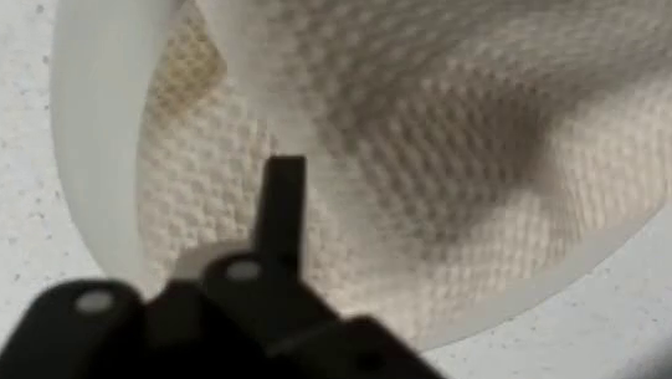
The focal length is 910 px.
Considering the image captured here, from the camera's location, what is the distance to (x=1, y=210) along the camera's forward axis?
29.9cm

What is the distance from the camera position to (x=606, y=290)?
46.0cm

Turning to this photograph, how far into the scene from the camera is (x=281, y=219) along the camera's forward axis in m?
0.138

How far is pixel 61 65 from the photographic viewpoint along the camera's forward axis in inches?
10.68

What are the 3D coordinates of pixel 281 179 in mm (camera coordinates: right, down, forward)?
(-9, -2, 150)

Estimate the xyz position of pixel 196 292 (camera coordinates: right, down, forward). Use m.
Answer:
(-0.018, 0.013, 0.121)

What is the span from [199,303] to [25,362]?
0.024 meters

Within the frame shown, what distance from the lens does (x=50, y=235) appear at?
0.313 meters

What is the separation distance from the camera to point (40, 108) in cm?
28.0

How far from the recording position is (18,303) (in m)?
0.328

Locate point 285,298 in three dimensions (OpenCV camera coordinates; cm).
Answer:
(-0.6, 1.4, 11.6)

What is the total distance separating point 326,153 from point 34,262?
17.9 centimetres

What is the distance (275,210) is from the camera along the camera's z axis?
14.0 centimetres

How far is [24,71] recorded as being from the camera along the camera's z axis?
270 millimetres
